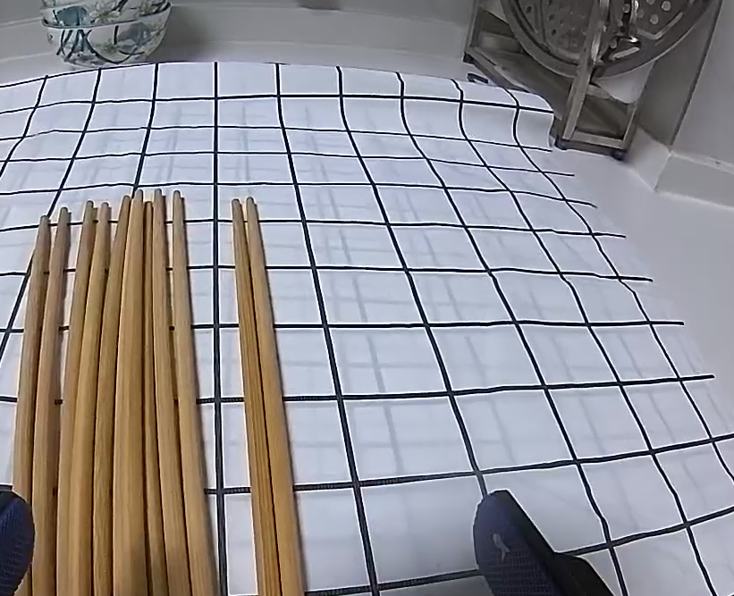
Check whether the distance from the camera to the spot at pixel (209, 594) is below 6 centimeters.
No.

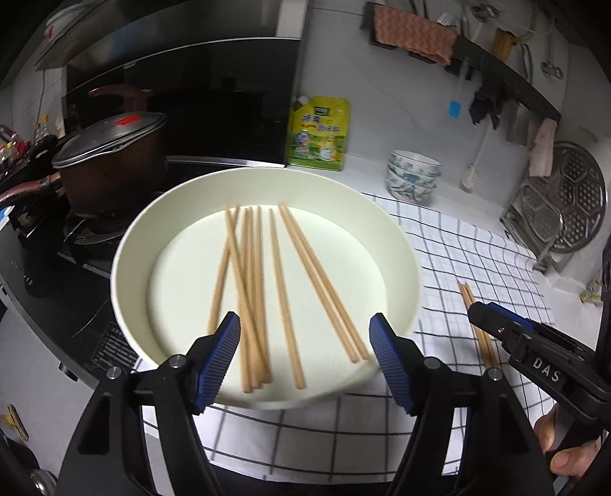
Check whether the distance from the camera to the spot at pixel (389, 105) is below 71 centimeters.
Yes.

